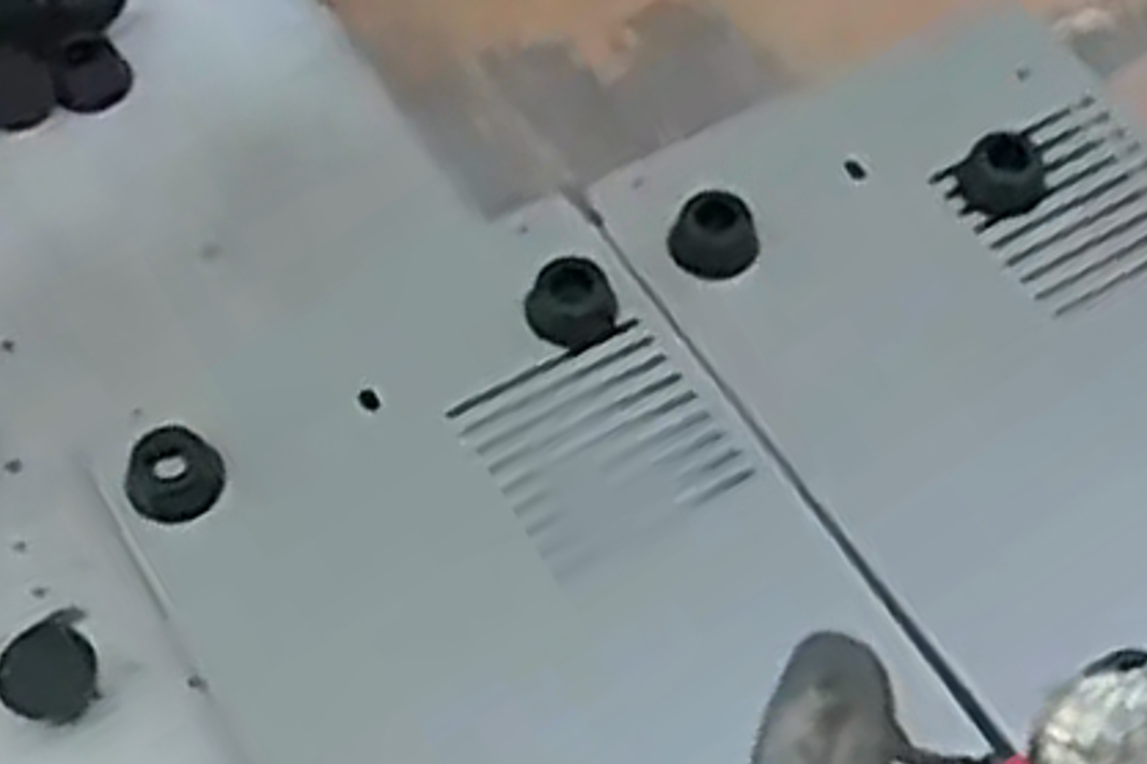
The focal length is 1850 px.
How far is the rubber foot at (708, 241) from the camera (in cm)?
52.0
